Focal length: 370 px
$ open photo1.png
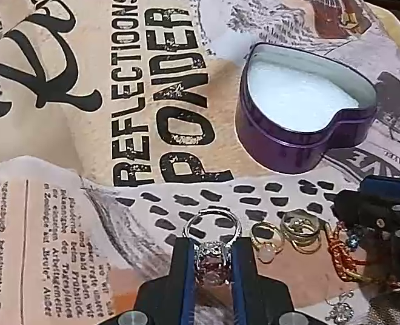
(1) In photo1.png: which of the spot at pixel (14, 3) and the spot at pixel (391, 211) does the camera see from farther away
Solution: The spot at pixel (14, 3).
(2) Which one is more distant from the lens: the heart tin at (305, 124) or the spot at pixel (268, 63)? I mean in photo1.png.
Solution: The spot at pixel (268, 63).
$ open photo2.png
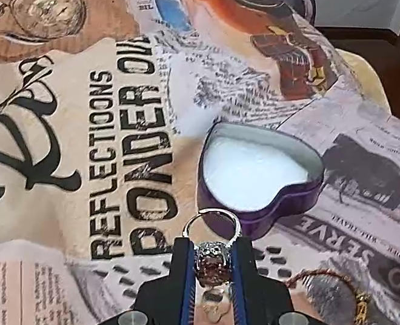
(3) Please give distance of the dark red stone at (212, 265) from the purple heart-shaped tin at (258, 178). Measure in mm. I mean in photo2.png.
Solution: 167 mm.
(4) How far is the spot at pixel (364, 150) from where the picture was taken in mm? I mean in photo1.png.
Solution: 244 mm.
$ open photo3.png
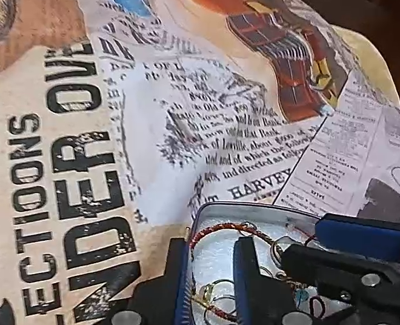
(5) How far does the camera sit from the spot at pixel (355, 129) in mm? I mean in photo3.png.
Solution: 301 mm.
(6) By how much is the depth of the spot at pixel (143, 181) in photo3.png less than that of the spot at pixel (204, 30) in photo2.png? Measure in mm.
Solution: 384 mm.
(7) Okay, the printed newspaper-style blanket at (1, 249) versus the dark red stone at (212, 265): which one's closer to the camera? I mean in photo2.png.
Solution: The dark red stone.
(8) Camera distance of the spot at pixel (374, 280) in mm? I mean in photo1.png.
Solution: 175 mm.
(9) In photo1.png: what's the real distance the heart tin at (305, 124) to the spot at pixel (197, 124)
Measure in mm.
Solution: 72 mm.
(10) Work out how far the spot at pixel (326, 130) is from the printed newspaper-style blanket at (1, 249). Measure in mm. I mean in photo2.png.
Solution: 309 mm.
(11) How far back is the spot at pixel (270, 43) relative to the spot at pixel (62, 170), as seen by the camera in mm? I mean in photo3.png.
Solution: 179 mm.
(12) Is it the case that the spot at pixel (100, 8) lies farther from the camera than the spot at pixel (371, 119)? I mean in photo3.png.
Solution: Yes.
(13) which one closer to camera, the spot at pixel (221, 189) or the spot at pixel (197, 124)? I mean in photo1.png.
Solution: The spot at pixel (221, 189).
